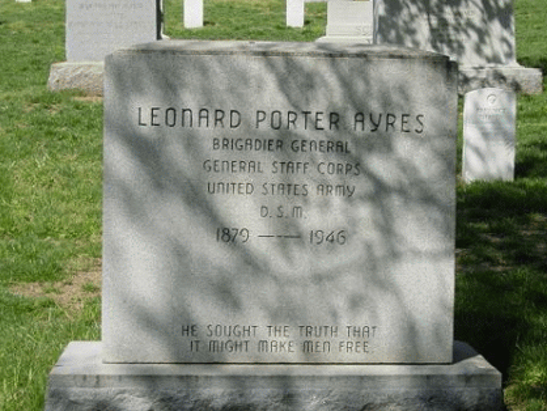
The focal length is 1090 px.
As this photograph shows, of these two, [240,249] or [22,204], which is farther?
[22,204]

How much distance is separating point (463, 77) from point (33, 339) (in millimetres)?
9780

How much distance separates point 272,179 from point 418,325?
0.83 metres

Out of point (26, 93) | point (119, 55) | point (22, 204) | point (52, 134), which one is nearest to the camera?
point (119, 55)

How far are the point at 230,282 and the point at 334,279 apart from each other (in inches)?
16.2

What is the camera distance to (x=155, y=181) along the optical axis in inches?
168

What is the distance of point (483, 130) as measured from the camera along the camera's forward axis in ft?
31.3

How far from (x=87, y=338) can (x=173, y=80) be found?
1863 mm

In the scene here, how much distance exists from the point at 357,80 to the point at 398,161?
0.36 metres

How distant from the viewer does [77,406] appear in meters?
4.18

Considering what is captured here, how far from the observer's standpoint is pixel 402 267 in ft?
14.3

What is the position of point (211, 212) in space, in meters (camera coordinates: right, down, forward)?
(-0.24, 0.03, 4.30)

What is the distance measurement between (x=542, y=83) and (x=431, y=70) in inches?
434

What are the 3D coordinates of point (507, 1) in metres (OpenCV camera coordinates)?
(3.12, -2.72, 14.58)

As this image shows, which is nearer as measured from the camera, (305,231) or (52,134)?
(305,231)

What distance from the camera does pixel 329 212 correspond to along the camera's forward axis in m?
4.33

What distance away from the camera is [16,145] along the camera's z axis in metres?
10.9

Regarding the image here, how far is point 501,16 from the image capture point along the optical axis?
14676 mm

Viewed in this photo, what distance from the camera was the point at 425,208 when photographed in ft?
14.3

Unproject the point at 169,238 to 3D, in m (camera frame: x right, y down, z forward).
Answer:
(-0.41, 0.13, 4.28)

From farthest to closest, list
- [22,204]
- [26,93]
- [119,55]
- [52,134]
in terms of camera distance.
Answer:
[26,93]
[52,134]
[22,204]
[119,55]

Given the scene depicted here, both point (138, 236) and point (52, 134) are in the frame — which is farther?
point (52, 134)

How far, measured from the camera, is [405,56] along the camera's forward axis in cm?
428
